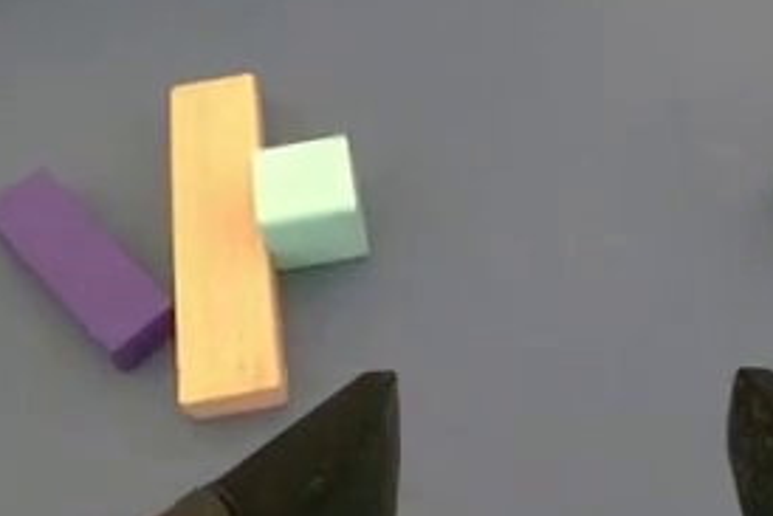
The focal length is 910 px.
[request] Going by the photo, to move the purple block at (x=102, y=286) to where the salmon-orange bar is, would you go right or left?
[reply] right
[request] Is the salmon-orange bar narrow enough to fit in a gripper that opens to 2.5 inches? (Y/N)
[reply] Y
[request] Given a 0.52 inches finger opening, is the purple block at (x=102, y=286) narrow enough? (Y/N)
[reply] N
